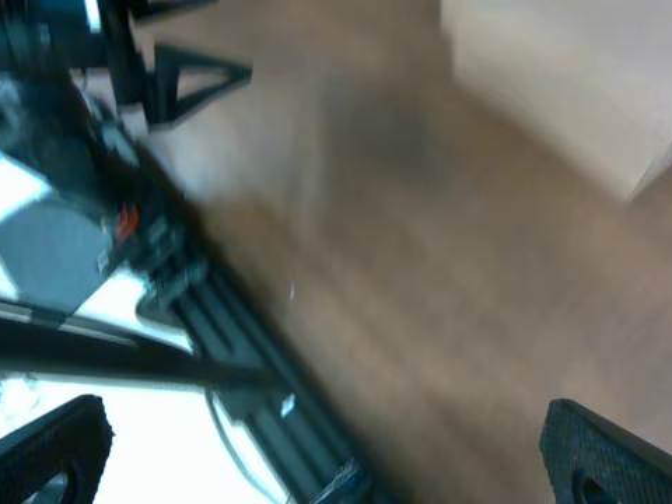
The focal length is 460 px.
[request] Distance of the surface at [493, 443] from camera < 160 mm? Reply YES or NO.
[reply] NO
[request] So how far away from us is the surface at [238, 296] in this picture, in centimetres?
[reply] 41.3 cm
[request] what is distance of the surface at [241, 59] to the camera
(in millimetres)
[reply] 526 mm
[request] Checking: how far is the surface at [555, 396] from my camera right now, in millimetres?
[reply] 323 mm
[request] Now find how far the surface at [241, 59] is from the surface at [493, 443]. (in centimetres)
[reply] 46.9 cm
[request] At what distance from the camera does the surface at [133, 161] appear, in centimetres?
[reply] 48.4 cm
